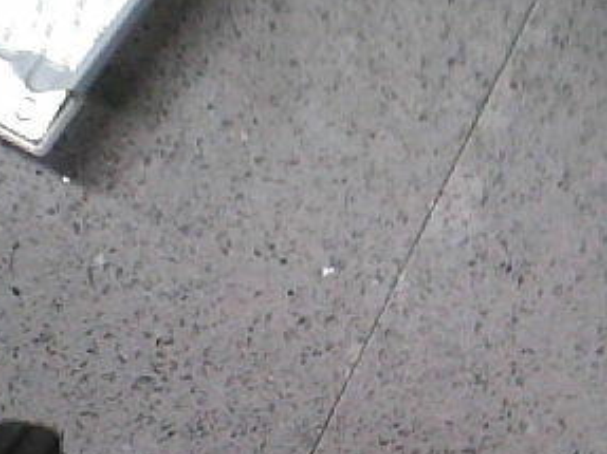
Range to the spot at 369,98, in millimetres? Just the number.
350
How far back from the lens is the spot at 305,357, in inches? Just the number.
12.4
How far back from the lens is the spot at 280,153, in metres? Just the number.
0.341
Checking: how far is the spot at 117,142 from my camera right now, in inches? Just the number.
13.4
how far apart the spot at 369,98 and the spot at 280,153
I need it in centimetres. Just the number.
3.7
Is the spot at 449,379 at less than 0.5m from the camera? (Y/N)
Y
